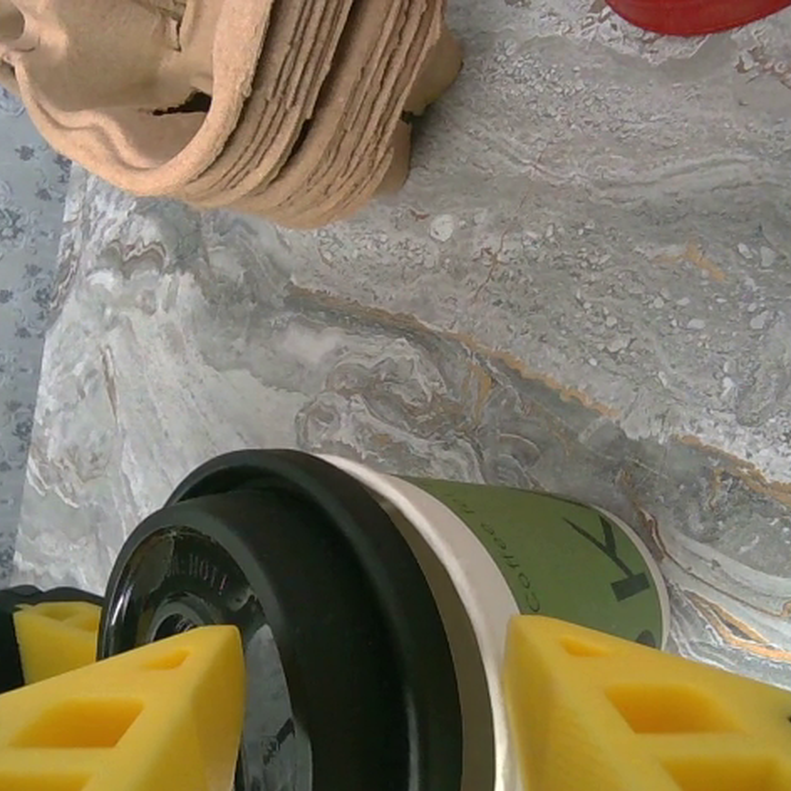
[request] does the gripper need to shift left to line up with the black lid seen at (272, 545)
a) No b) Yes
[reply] b) Yes
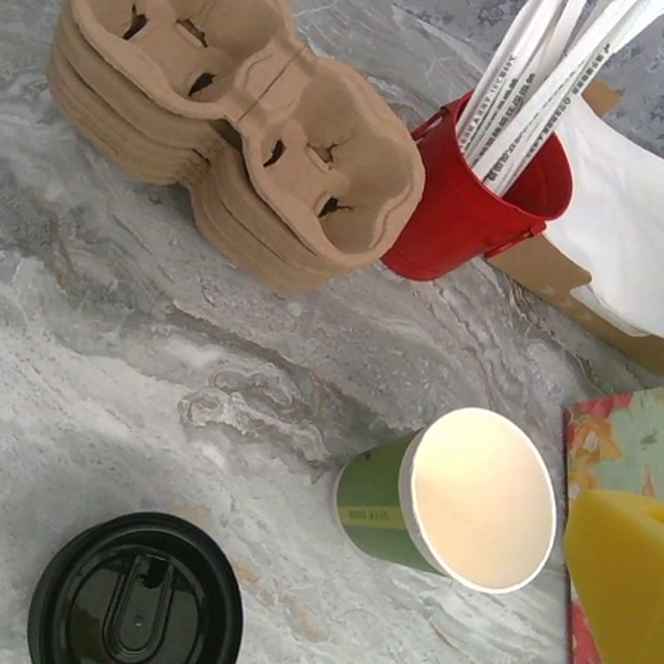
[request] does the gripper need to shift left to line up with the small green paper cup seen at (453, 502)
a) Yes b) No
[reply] b) No
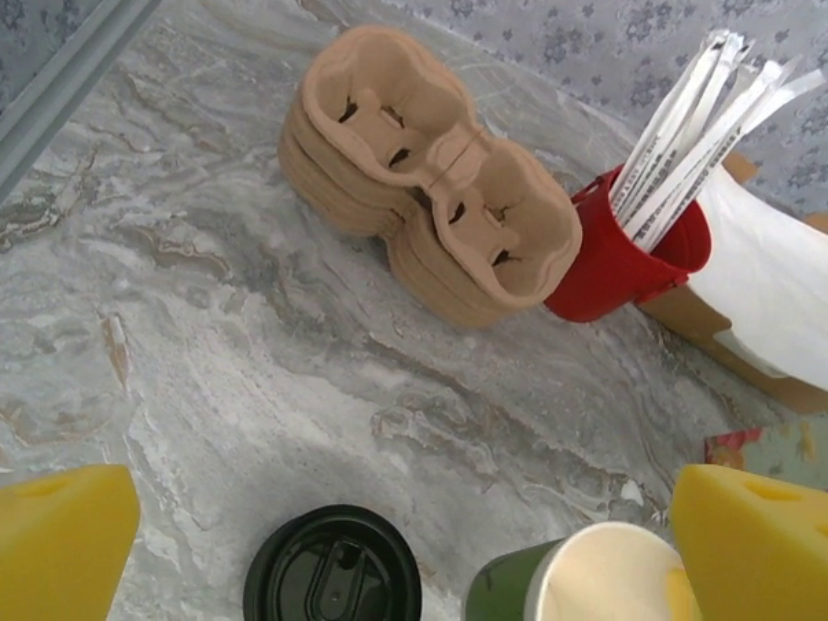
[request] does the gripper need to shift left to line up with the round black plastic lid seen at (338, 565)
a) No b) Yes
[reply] b) Yes
